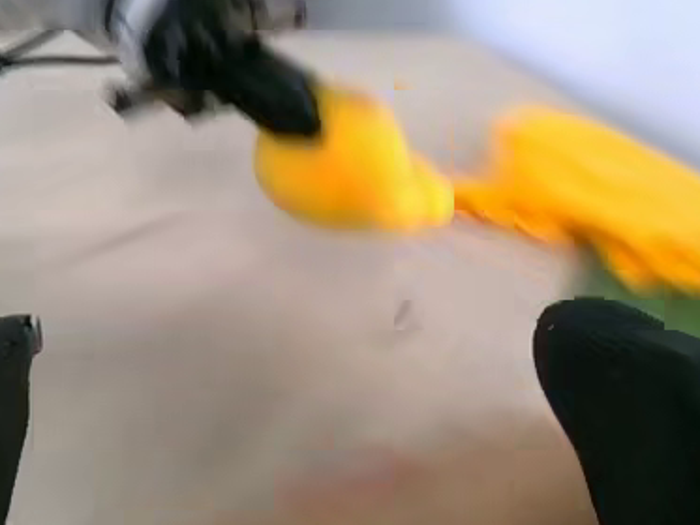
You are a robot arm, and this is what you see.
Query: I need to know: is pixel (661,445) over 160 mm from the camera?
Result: no
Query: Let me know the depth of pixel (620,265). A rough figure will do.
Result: about 569 mm
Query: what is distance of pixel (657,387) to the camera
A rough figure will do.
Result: about 76 mm
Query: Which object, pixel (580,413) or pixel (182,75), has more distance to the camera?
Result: pixel (182,75)
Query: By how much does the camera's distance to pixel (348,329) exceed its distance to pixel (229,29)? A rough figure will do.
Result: about 83 mm
